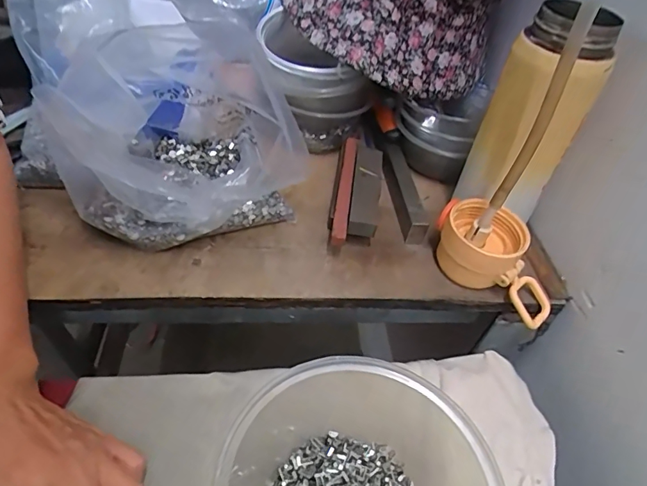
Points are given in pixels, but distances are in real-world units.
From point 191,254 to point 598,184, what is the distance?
0.356 meters

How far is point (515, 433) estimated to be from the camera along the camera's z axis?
32.4cm

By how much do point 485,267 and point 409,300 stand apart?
65mm

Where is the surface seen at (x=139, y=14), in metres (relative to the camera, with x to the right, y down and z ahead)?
(-0.154, -0.191, 0.378)

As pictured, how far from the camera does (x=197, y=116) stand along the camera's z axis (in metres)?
0.414

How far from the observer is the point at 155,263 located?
1.181ft

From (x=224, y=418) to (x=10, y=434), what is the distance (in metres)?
0.119

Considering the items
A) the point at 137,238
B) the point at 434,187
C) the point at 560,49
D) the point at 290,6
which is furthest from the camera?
the point at 434,187

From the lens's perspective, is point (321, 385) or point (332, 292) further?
point (332, 292)

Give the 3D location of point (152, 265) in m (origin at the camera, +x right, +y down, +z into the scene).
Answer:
(-0.135, 0.018, 0.357)

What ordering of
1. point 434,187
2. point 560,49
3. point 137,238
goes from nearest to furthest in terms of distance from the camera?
point 560,49, point 137,238, point 434,187

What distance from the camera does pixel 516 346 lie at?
42.8 cm

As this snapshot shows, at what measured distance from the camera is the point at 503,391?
346mm

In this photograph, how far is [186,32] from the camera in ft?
1.254

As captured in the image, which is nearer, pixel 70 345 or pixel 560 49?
pixel 560 49

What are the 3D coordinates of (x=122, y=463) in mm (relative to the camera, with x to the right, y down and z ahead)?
(-113, 124, 254)

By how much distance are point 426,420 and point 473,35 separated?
36.1 cm

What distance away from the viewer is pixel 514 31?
1.618 ft

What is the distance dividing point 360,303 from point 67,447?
0.710 ft

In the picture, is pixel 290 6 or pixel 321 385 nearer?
pixel 321 385

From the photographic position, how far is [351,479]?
0.274m

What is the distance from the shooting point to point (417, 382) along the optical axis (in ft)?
0.877

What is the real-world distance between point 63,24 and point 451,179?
0.385 m
